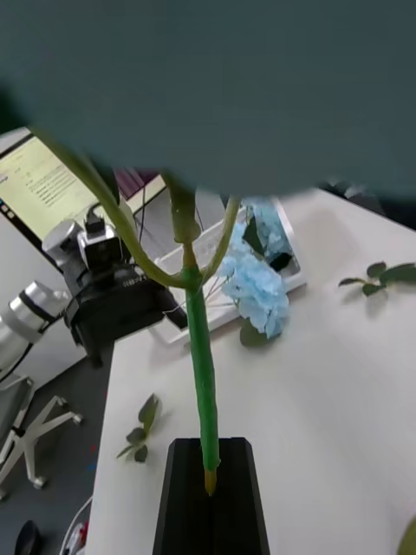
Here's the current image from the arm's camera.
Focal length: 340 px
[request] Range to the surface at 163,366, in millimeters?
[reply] Roughly 755 millimeters from the viewpoint.
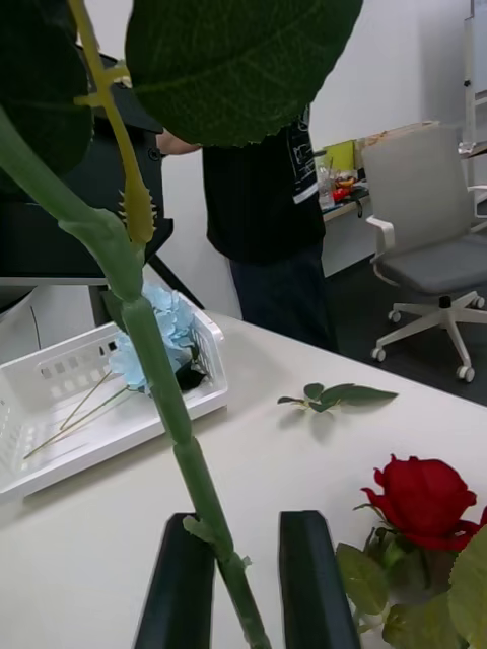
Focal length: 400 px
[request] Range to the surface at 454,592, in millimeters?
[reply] Roughly 254 millimeters from the viewpoint.
